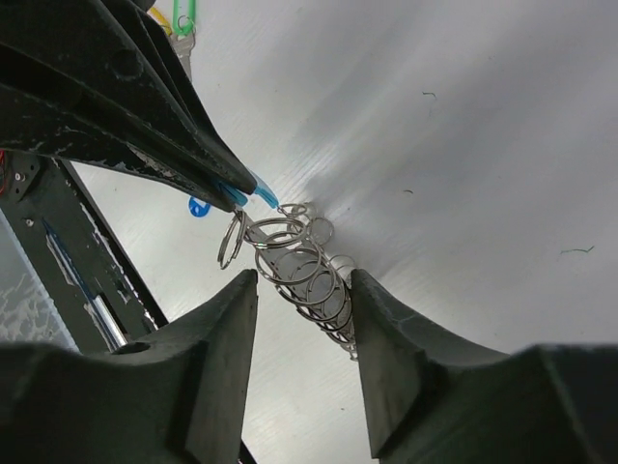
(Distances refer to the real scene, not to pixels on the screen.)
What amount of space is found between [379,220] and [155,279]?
9.05 inches

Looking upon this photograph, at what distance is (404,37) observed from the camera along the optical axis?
0.852 feet

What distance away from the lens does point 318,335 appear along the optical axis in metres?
0.301

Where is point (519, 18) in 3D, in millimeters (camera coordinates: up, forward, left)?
(133, 231, -131)

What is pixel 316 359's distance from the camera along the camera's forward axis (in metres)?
0.303

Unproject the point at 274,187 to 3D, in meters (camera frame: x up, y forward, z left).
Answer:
(0.038, 0.308, 0.028)

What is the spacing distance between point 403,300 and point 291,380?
0.119 meters

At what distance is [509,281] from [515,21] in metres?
0.163

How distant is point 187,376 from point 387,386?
0.045 m

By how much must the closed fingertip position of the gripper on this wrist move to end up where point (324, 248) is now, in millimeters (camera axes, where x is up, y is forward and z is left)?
(5, 144, -14)

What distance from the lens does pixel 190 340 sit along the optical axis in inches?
3.09

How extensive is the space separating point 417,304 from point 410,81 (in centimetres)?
15.5

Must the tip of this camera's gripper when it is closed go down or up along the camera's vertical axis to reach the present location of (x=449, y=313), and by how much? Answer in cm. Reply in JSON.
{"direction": "down", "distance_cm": 3.9}

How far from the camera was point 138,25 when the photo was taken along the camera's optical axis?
0.126 m

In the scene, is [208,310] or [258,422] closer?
[208,310]

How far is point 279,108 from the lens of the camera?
0.992 ft

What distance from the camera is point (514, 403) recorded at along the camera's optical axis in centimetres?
4.0

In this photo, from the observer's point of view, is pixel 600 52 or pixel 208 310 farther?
pixel 600 52

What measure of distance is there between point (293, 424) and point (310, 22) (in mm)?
325

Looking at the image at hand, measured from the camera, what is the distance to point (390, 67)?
26.5 centimetres

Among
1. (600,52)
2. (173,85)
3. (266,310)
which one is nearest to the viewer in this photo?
(173,85)

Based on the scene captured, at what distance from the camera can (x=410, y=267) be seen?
0.268 meters

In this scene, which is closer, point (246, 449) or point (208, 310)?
point (208, 310)

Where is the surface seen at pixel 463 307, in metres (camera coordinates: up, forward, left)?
(-0.051, 0.255, -0.105)

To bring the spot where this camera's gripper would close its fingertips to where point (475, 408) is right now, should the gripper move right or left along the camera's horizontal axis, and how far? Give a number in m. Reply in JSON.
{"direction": "right", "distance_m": 0.024}

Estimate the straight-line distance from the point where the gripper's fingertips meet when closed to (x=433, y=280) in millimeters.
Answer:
144

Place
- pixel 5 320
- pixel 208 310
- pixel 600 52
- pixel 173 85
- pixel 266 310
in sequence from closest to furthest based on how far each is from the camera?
pixel 208 310 < pixel 173 85 < pixel 600 52 < pixel 266 310 < pixel 5 320
